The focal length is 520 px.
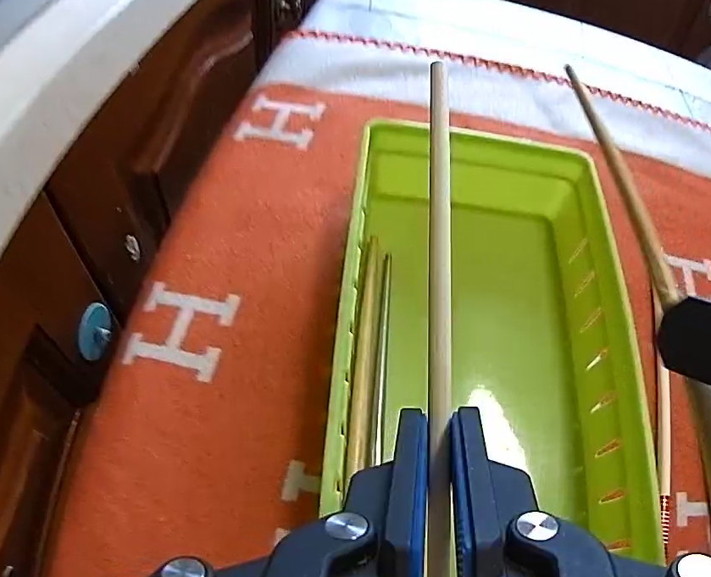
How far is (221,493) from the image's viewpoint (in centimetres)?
19.0

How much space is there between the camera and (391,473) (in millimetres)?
97

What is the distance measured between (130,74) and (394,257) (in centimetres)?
19.4

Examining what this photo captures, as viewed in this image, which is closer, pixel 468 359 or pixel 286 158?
pixel 468 359

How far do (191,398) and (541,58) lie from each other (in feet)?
1.215

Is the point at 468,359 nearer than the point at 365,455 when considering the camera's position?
No

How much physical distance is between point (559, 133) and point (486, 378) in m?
0.195

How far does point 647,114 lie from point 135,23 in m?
0.367

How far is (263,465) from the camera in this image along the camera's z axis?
0.649ft

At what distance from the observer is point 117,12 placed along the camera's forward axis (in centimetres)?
21.4

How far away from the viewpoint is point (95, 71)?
21.4 centimetres

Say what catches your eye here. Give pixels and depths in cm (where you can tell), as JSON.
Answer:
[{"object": "pale chopstick", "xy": [440, 229]}, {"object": "white kitchen counter", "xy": [8, 161], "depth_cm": 17.0}, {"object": "lime green tray", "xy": [592, 263], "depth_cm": 22.4}]

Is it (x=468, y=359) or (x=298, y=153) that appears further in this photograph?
(x=298, y=153)

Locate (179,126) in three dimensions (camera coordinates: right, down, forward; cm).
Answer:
(-14.0, -12.4, 37.7)

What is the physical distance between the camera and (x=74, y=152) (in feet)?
0.804

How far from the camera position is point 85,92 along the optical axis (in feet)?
0.693

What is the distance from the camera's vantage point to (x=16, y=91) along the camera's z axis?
0.177m

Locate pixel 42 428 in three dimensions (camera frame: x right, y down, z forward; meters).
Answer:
(-0.186, 0.079, 0.259)
